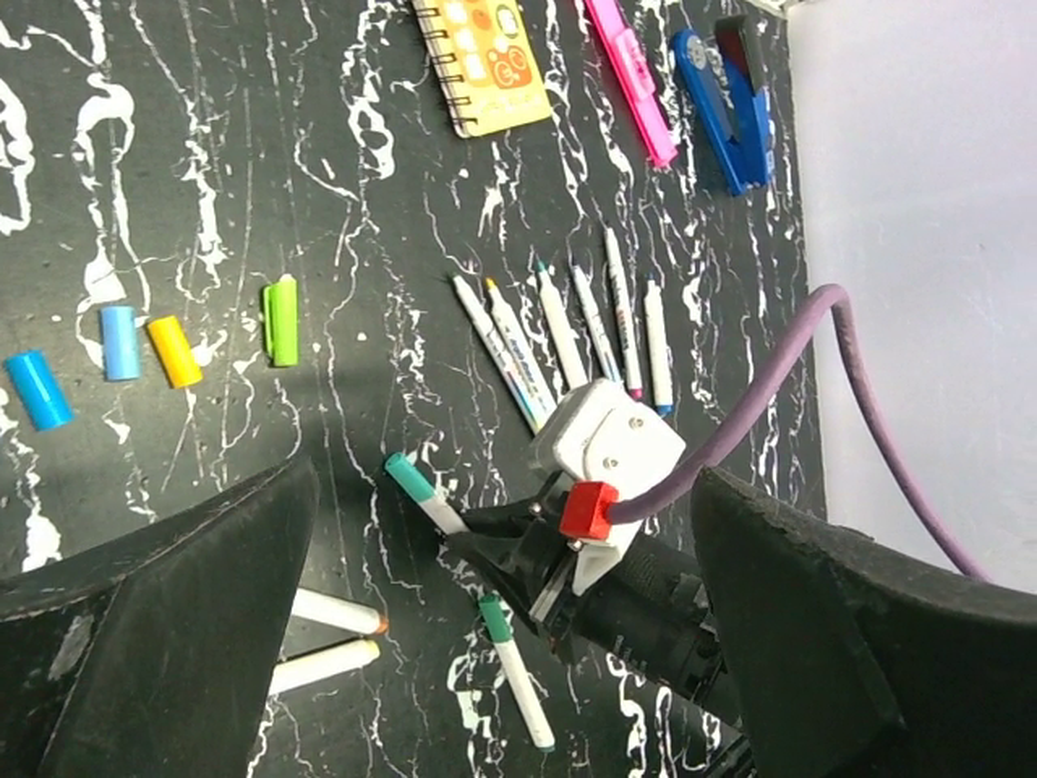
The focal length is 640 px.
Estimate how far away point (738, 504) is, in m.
0.117
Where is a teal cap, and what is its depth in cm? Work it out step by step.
Location: (405, 474)
Edge pixels: (390, 457), (427, 498)
Apparent size = sqrt((427 - 390)^2 + (498 - 457)^2) = 55 px
True size: about 3.1 cm
Distance = focal length * true size / apparent size = 640 * 3.1 / 55 = 36.1 cm
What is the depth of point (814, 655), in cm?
8.8
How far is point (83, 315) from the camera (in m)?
0.258
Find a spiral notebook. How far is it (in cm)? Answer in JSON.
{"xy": [477, 39], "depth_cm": 38.3}
